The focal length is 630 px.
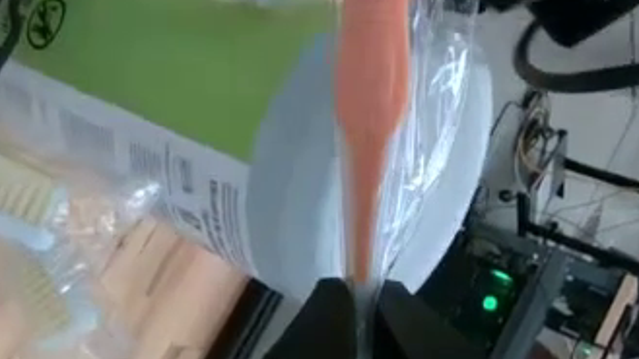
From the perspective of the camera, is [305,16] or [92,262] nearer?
[305,16]

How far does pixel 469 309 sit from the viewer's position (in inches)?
120.58

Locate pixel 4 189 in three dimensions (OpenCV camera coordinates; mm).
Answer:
(-67, 2, 131)

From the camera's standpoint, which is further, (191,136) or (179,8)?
(179,8)

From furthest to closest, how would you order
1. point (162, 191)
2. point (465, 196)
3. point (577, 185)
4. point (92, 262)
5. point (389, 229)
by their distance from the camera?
point (577, 185) > point (92, 262) > point (465, 196) > point (162, 191) > point (389, 229)

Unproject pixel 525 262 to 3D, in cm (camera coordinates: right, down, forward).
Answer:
(105.8, 43.2, 326.3)

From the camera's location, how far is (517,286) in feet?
10.27

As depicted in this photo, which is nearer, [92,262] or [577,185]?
[92,262]

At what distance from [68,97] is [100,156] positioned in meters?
0.03

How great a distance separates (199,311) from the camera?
0.48 m

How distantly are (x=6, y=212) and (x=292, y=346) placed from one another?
0.08 metres

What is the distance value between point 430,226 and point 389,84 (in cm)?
14.0

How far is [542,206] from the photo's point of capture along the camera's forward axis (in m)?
3.96

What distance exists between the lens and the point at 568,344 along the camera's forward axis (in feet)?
10.38

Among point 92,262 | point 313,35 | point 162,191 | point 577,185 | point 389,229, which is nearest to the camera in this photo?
point 389,229

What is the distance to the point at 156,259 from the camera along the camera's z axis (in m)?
0.43

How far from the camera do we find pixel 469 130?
230 millimetres

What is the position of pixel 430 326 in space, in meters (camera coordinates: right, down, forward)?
(0.015, 0.020, 0.084)

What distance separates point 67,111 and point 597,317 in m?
3.36

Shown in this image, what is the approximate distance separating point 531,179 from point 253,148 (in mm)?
3853

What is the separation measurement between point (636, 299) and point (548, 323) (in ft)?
1.45

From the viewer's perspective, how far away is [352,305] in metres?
0.09

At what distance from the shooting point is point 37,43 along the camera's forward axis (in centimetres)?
25.5
